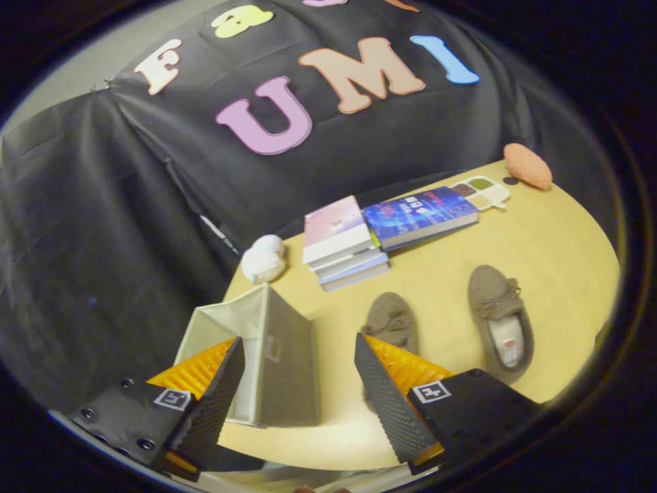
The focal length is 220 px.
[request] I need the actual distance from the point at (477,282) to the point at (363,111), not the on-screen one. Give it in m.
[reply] 0.678 m
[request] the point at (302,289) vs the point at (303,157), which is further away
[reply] the point at (303,157)
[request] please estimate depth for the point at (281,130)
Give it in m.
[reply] 0.680 m
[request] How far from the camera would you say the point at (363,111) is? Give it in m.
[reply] 0.628 m
